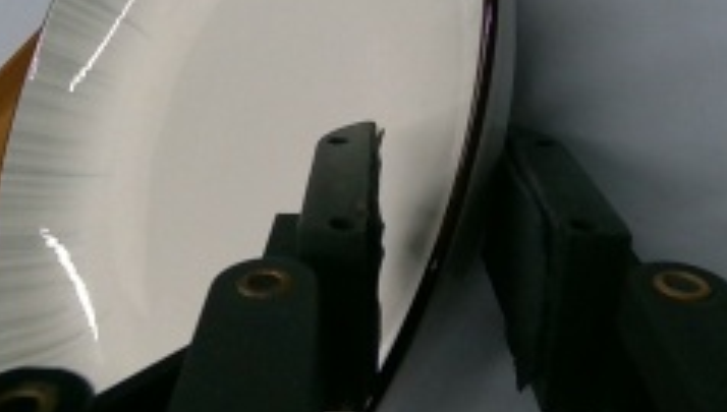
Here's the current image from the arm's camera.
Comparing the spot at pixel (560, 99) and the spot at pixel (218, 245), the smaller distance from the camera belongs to the spot at pixel (560, 99).
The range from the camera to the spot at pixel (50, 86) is 20.2 cm.
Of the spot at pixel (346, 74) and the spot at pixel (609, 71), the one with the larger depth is the spot at pixel (346, 74).
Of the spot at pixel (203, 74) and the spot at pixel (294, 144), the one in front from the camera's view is the spot at pixel (294, 144).
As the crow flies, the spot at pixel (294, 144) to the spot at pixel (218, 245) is 3.6 cm.
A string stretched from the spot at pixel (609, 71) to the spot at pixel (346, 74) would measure 5.3 cm.
